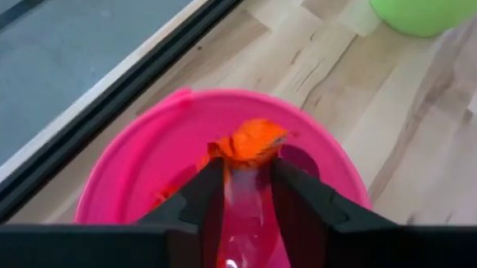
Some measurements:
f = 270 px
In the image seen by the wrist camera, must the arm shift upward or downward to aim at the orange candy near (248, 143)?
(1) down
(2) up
2
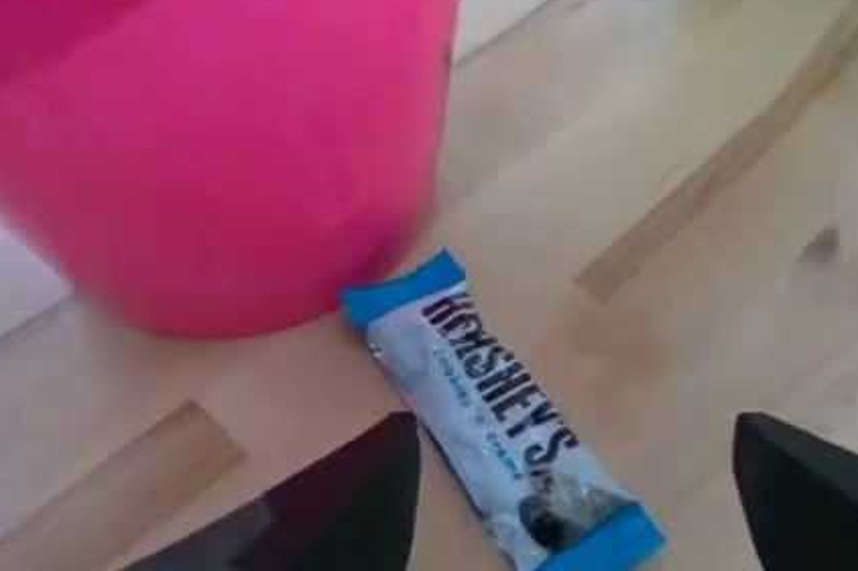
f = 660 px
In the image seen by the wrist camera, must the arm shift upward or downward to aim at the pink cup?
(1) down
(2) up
2
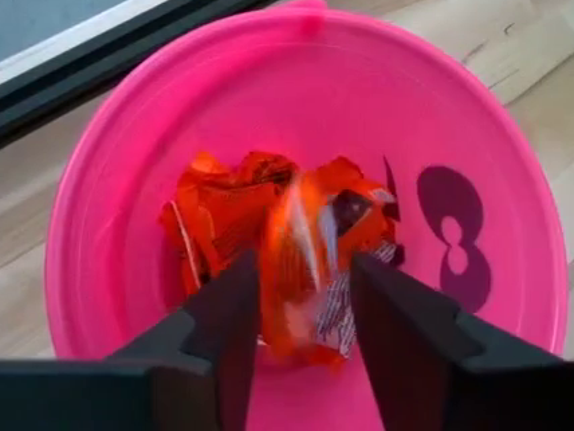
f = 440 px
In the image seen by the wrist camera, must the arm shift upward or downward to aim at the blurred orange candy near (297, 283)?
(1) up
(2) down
2
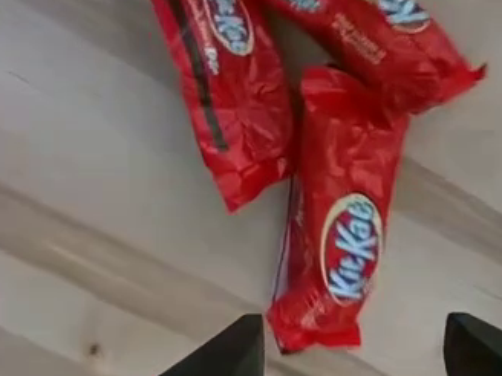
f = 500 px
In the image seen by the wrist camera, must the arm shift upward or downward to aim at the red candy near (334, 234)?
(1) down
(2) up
2
